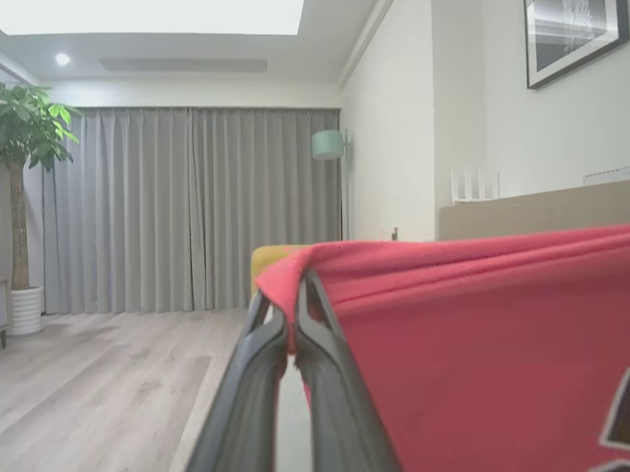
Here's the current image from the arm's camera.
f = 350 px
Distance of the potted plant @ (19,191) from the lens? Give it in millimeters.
2549

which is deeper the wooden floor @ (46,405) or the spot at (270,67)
spot at (270,67)

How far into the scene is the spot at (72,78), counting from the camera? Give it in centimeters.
324.6

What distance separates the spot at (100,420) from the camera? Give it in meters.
1.346

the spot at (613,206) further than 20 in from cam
Yes.

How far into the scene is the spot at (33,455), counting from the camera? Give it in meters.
1.089

